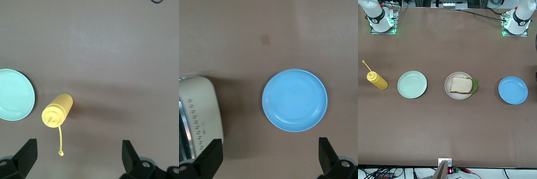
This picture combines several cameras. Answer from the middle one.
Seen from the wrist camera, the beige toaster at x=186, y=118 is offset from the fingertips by 7.8 in to the left.
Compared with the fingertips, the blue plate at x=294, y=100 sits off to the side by 1.9 in to the right.
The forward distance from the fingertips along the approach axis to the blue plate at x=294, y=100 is 13.7 in.
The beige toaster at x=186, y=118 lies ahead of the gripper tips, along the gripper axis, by 7.2 in.
